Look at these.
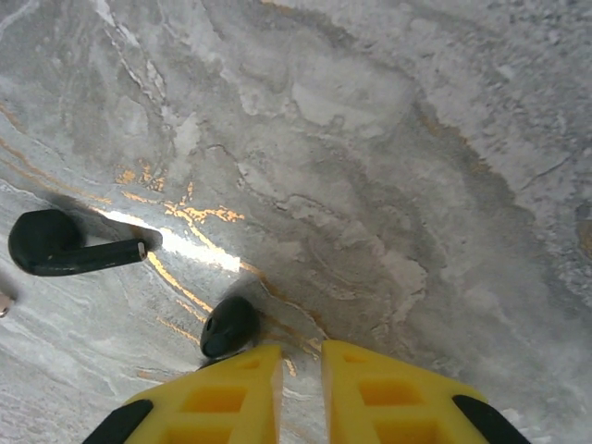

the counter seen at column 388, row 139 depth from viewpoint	77 millimetres
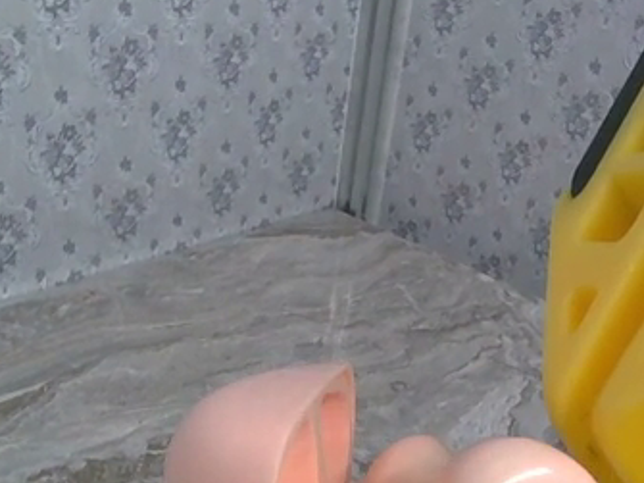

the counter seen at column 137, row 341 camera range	570 millimetres
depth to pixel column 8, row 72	567 millimetres
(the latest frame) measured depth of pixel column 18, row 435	453 millimetres
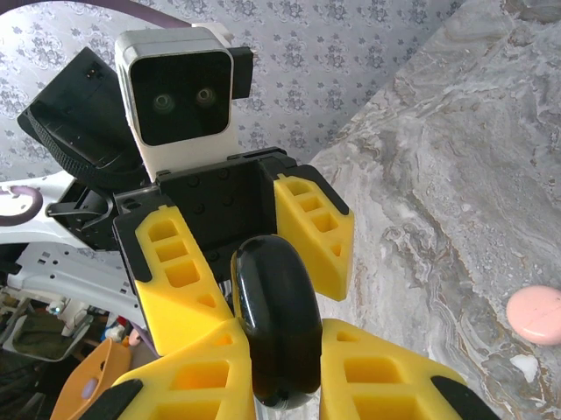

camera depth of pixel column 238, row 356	72 millimetres
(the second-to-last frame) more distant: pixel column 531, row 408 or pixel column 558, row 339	pixel column 531, row 408
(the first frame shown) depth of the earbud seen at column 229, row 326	87 millimetres
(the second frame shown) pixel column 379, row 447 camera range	485 millimetres
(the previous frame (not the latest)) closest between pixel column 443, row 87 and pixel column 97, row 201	pixel column 97, row 201
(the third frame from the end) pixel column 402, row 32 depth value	71 millimetres
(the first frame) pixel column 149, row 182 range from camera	88 millimetres
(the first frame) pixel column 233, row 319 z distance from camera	88 millimetres
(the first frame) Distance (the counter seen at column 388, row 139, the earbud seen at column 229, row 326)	57 millimetres
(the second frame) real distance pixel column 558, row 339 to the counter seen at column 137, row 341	520 millimetres
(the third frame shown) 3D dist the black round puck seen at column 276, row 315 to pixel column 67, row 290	452 millimetres
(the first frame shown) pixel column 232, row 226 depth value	89 millimetres
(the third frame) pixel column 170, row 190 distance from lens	157 millimetres
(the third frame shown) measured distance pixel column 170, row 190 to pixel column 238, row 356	103 millimetres
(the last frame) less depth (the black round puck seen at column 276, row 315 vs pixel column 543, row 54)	the black round puck seen at column 276, row 315
